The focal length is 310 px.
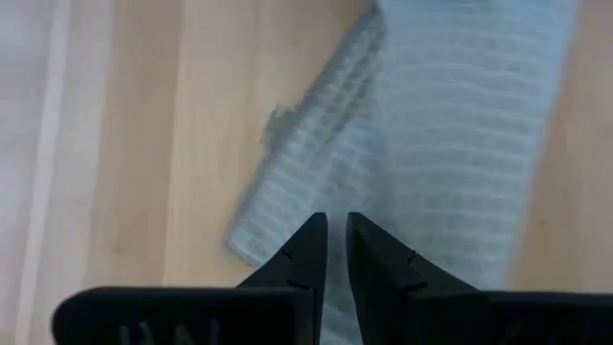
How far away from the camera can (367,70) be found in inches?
5.65

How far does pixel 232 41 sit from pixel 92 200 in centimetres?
12.0

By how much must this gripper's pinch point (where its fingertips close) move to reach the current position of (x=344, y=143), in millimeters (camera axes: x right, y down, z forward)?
(6, -34, 34)

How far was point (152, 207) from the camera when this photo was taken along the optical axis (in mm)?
167

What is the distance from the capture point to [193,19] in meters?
0.174

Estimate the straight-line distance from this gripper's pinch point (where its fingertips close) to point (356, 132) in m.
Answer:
0.052

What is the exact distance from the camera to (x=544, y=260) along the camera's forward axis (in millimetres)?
125

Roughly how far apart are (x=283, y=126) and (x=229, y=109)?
0.033m

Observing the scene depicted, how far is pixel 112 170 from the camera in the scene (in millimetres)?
176

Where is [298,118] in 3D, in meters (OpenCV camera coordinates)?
(-0.005, -0.028, 0.150)

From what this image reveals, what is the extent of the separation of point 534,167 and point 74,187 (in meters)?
0.239

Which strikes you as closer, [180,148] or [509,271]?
[509,271]

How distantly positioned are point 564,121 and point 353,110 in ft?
0.288

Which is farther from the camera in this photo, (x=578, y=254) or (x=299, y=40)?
(x=299, y=40)

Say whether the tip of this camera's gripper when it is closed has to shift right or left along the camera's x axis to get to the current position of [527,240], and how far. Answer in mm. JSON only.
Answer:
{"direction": "right", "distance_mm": 80}

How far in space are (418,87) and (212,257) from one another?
127mm

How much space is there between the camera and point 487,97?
13.0cm

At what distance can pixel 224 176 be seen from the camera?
16.0 cm

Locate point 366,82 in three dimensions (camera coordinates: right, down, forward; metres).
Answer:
(0.026, -0.043, 0.143)

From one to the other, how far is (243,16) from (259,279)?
15.2 cm

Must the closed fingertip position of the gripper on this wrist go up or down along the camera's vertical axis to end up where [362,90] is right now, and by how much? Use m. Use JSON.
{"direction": "up", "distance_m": 0.058}

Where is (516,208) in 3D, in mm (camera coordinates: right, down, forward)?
(85, 14, 126)

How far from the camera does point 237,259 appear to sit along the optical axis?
0.153 m

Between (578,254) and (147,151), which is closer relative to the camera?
(578,254)

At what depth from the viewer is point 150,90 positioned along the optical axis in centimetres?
17.5
